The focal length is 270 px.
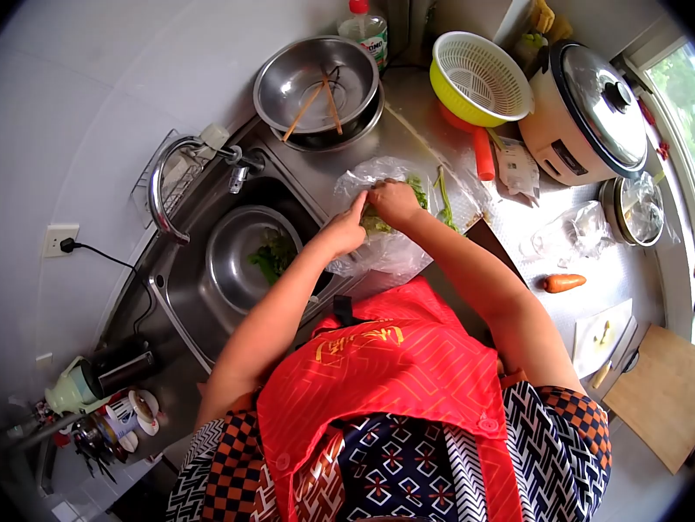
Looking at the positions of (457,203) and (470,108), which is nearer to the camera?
(470,108)

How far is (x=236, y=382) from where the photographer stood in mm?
276

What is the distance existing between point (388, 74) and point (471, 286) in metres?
0.542

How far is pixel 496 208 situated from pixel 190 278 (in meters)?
0.925

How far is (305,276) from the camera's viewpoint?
36.2cm

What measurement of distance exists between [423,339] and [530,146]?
507 mm

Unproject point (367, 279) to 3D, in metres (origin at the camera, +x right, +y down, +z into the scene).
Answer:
(0.042, 0.038, 0.565)

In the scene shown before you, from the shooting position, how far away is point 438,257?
404 millimetres

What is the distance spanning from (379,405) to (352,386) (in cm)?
6.7

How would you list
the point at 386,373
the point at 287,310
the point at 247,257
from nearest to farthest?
the point at 386,373 < the point at 287,310 < the point at 247,257

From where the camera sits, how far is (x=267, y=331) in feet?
1.039

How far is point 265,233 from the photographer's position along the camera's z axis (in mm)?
784

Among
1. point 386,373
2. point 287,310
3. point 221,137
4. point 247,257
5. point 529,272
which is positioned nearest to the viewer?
point 386,373

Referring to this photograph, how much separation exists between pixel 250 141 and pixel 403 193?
400mm

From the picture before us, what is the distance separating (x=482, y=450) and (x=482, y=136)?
50.9cm

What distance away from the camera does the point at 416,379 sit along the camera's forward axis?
0.571ft

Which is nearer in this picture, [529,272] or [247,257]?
[529,272]

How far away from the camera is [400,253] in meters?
0.500

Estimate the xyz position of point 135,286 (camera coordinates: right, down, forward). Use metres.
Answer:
(-0.698, 0.084, 0.673)

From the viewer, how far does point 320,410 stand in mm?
203

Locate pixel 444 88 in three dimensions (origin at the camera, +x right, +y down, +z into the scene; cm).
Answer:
(17.1, -29.9, 37.3)

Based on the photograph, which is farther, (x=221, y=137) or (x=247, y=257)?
(x=247, y=257)

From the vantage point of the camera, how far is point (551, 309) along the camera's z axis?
52.8cm
